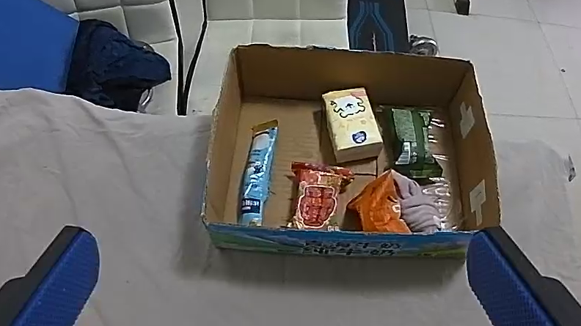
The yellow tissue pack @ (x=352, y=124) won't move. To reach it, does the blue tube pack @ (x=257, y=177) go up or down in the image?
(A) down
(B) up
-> (B) up
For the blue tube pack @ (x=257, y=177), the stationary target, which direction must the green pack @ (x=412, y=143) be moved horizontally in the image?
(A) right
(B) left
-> (B) left
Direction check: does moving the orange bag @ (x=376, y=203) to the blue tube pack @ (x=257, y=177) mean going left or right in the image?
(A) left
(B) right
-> (A) left
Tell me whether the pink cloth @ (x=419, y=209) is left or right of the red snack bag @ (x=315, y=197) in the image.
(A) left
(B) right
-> (B) right
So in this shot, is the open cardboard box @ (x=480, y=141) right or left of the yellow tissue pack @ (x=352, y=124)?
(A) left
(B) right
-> (B) right
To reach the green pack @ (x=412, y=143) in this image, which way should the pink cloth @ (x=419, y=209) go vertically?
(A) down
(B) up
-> (B) up
